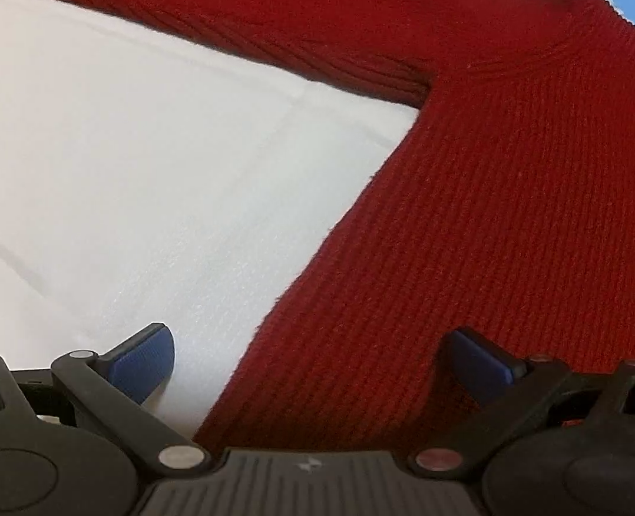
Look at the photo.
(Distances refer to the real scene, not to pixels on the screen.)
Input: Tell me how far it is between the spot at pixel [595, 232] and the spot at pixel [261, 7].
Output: approx. 20.5cm
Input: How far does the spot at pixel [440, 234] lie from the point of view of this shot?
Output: approx. 16.2cm
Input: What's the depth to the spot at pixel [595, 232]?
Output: approx. 16.9cm
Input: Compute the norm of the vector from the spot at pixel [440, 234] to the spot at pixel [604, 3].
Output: approx. 26.1cm
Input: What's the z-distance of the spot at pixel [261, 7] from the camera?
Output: approx. 21.1cm
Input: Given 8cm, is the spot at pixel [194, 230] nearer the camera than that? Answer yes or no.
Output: no
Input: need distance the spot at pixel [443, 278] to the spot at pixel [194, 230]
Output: approx. 9.6cm
